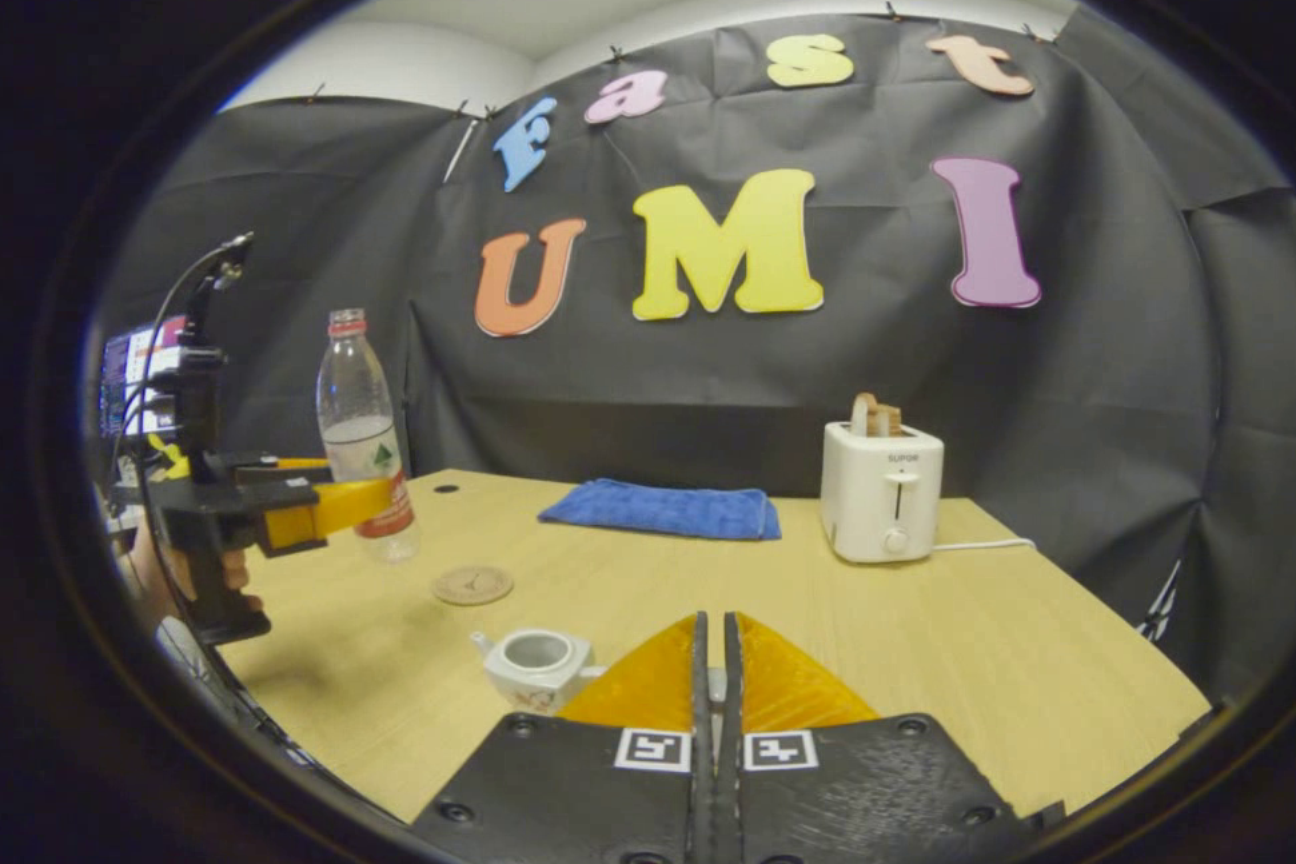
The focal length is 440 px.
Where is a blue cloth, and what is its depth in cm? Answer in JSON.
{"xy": [702, 513], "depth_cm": 66.4}
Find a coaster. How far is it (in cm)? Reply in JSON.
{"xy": [471, 586], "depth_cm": 41.2}
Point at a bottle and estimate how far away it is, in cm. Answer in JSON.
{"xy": [353, 399], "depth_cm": 23.0}
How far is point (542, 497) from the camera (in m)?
0.80
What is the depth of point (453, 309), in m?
1.03
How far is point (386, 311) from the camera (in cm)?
102.6
